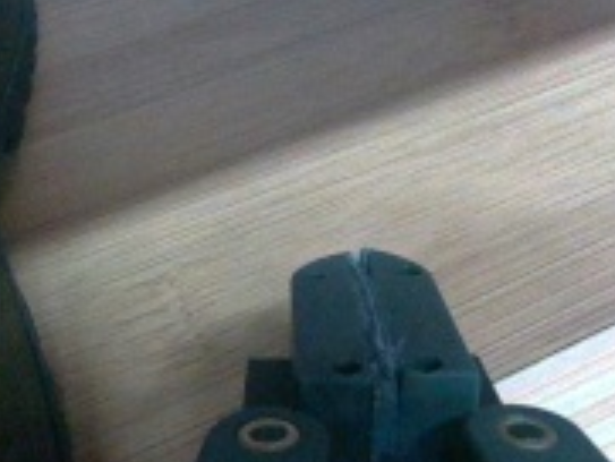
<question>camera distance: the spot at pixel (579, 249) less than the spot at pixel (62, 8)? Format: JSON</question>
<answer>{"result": true}</answer>
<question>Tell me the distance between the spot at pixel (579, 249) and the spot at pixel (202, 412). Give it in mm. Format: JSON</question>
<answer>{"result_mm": 70}</answer>
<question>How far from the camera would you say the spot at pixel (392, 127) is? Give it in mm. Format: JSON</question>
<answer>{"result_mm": 146}</answer>
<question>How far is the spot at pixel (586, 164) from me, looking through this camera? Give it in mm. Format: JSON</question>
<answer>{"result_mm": 140}</answer>
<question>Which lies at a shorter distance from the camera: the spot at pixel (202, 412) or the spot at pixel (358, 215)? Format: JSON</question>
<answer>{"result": "spot at pixel (202, 412)"}</answer>
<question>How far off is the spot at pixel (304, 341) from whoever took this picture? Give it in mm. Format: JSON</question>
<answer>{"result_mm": 82}</answer>
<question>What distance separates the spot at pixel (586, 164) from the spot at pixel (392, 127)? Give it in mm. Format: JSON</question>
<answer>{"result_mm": 37}</answer>
